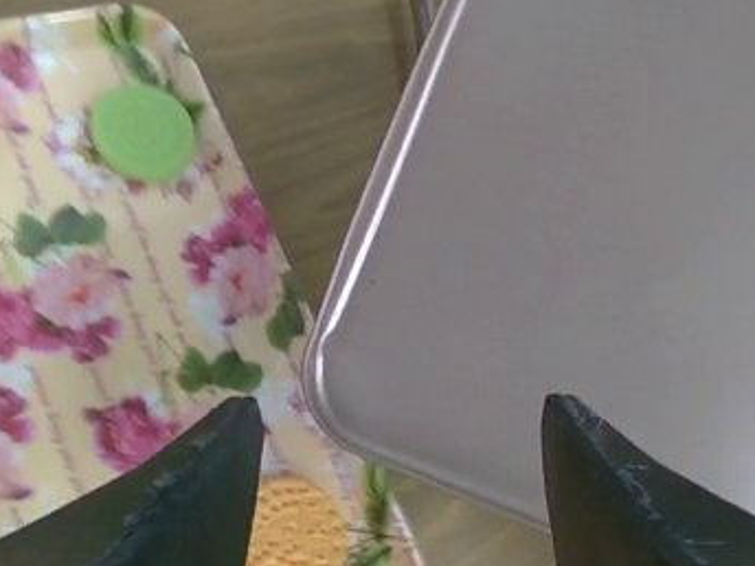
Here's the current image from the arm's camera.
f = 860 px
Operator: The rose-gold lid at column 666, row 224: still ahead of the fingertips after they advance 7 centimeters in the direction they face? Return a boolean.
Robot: True
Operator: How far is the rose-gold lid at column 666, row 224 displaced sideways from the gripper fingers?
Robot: Right 7.5 centimeters.
